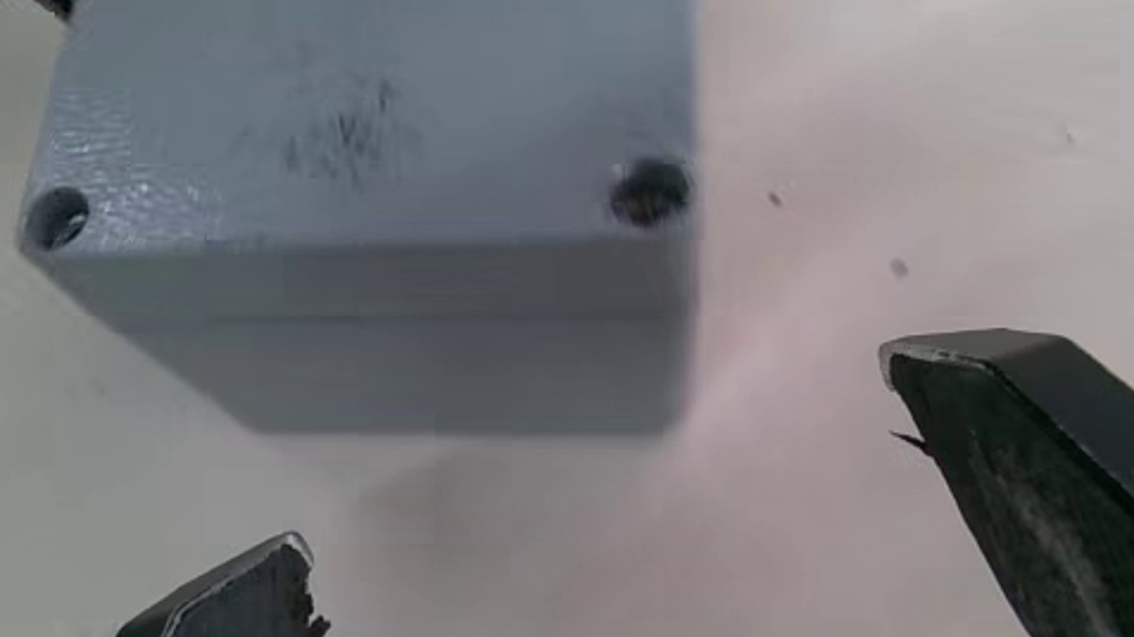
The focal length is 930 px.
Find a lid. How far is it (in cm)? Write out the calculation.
Location: (376, 65)
Opposite edges: (39, 147), (697, 147)
Span in pixels = 697 - 39 = 658 px
Actual span ≈ 6.7 cm
Depth = focal length * actual span / span in pixels = 930 * 6.7 / 658 = 9.5 cm
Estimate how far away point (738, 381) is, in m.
0.136
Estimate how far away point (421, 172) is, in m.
0.089
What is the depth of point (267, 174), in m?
0.091
